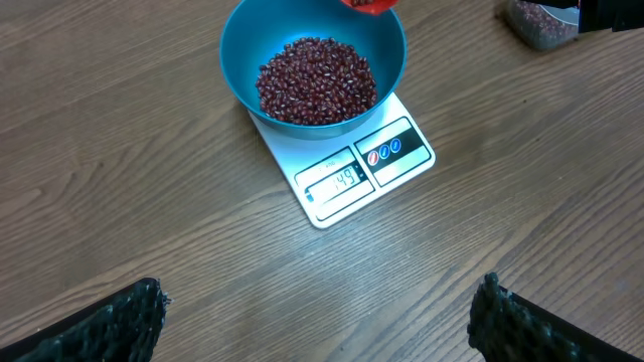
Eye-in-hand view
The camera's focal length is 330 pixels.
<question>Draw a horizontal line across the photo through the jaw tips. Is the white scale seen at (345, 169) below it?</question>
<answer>no</answer>
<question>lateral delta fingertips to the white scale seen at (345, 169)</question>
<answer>right 23 mm</answer>
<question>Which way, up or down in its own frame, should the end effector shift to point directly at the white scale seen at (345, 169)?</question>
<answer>down</answer>
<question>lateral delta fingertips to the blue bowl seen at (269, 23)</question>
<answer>left 57 mm</answer>
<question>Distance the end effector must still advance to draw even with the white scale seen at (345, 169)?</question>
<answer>245 mm</answer>
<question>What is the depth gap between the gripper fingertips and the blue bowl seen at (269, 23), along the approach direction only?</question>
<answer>309 mm</answer>
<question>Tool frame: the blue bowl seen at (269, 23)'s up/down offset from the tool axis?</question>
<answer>up 71 mm</answer>
